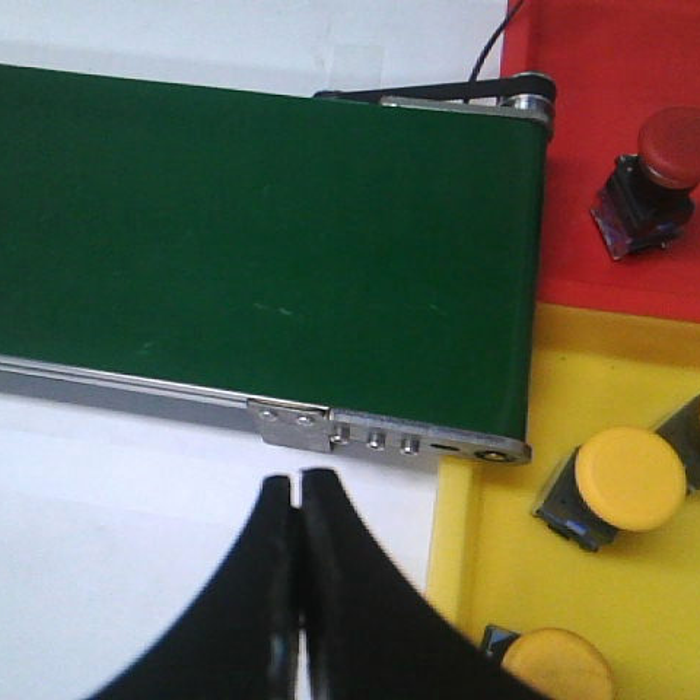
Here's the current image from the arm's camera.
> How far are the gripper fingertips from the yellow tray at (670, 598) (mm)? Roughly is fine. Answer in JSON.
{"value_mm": 267}
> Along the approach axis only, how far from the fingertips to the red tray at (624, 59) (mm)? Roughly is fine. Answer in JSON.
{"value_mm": 351}
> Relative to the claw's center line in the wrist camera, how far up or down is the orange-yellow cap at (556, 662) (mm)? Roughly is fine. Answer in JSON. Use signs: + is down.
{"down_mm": 117}
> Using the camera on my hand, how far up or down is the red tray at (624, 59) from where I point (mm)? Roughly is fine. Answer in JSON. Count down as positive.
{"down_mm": -72}
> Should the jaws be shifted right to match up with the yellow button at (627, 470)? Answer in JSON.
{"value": true}
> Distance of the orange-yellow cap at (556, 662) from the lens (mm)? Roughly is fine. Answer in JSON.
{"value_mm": 242}
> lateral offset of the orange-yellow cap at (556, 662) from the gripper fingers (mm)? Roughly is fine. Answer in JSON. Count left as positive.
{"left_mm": -84}
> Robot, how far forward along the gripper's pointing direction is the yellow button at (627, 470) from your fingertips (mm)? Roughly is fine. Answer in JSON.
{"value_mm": 132}
